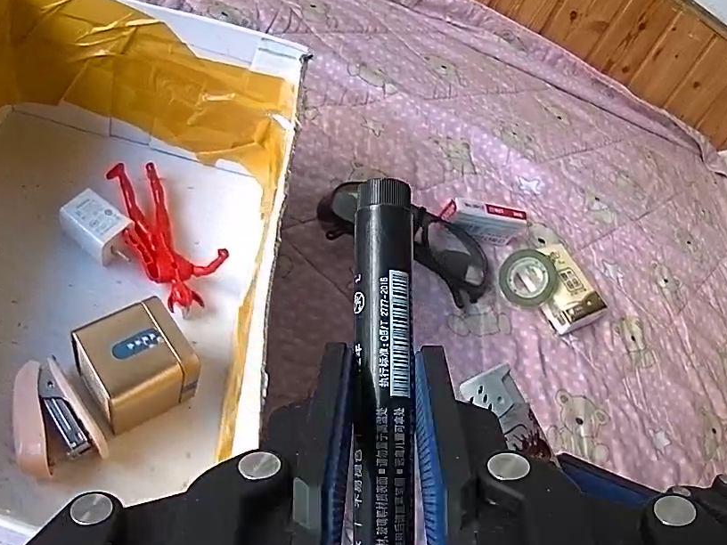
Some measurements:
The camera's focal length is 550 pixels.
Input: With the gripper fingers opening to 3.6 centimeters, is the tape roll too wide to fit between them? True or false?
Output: True
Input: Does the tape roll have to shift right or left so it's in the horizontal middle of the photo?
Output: left
